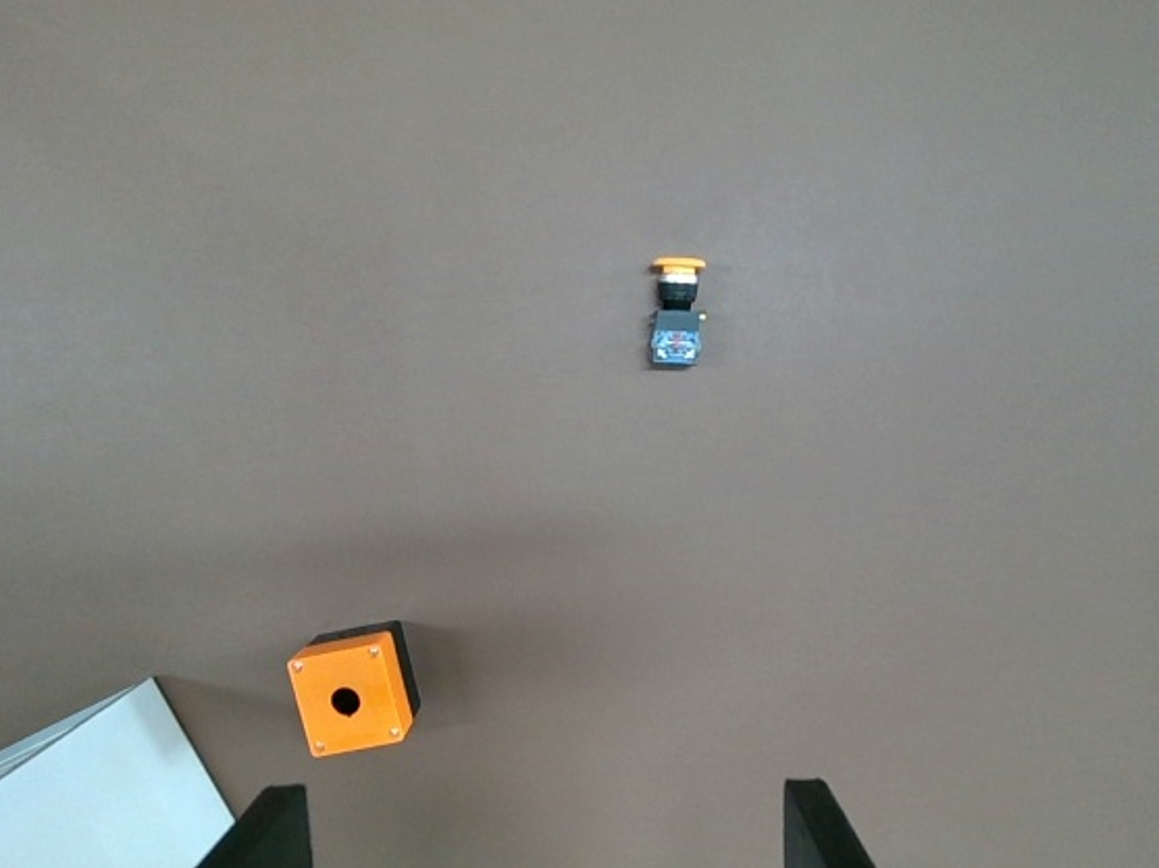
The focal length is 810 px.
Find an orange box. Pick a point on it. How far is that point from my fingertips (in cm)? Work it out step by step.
Where the fingertips would meet: at (546, 796), depth ~ 16.4 cm
Orange box: at (352, 677), depth ~ 59.1 cm
Ahead = object depth - fingertip depth = 59.1 - 16.4 = 42.7 cm
Right of the fingertips ~ -17.1 cm
Down from the fingertips ~ 6.9 cm
Total distance = sqrt(ahead**2 + right**2 + down**2) = sqrt(42.7**2 + (-17.1)**2 + 6.9**2) = 46.5 cm
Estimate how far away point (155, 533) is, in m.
0.639
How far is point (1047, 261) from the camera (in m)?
0.602
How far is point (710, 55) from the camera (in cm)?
58.3
